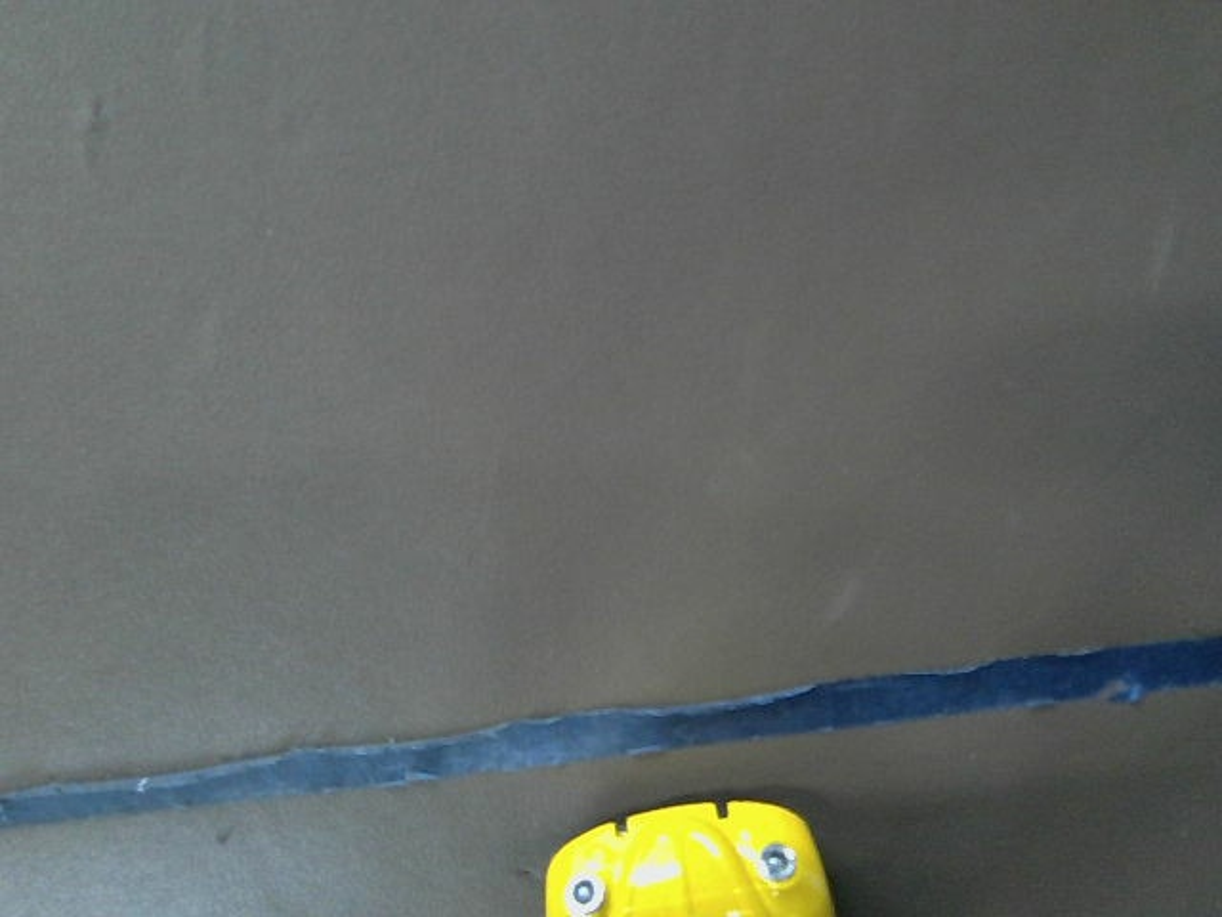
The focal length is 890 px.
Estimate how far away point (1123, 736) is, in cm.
15.6
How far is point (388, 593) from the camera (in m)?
0.146
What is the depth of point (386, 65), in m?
0.122
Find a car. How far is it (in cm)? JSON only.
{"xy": [739, 858], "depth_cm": 13.9}
